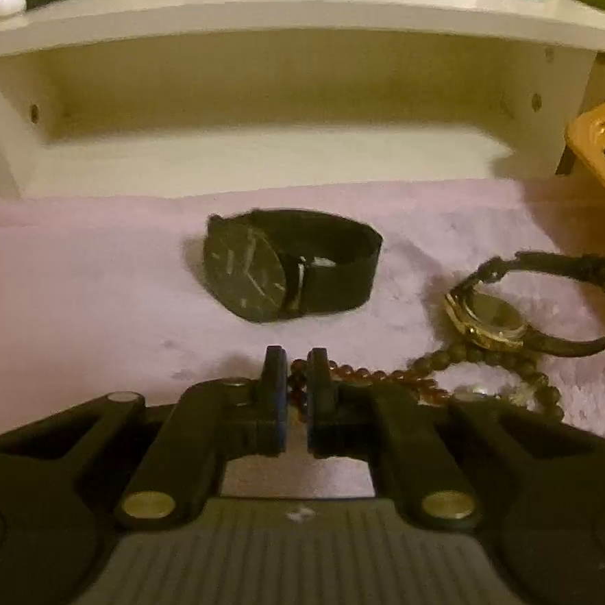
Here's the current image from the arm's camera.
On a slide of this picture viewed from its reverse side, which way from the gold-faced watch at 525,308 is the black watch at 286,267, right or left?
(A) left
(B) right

B

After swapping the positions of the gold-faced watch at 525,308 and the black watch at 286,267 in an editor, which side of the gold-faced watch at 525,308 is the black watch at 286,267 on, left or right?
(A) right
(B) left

A

